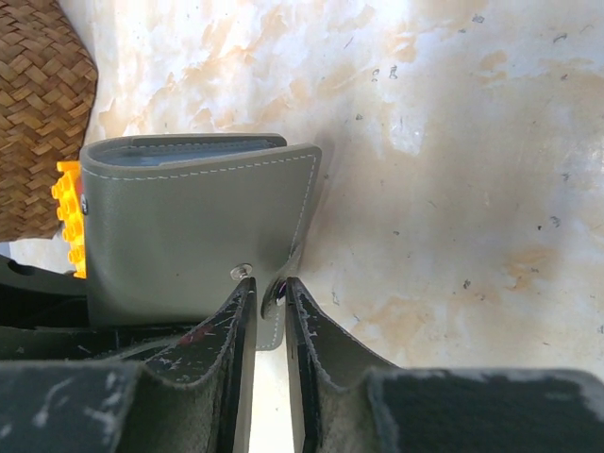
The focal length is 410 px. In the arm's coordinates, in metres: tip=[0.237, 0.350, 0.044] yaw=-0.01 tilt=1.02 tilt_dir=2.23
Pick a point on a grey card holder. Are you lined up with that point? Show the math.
Grey card holder: pixel (197, 200)
Where the gripper would land if lowered straight down: (322, 271)
Offset right in the picture ≈ -0.001 m
Offset up in the picture ≈ 0.032 m
Picture right, in the arm's axes = (cos(yaw), sin(yaw)) = (cos(-0.01), sin(-0.01)) = (1.000, -0.010)
Picture up, in the arm's axes = (-sin(yaw), cos(yaw)) = (0.010, 1.000)
Move = offset right * picture right + offset up * picture up = -0.001 * (1.000, -0.010) + 0.032 * (0.010, 1.000) = (-0.001, 0.032) m
Target = tip + move = (0.237, 0.350) + (-0.001, 0.032) = (0.236, 0.382) m
Length of the move = sqrt((-0.001)^2 + 0.032^2) = 0.032 m
Lined up (within 0.02 m)? 0.032 >= 0.02, so no
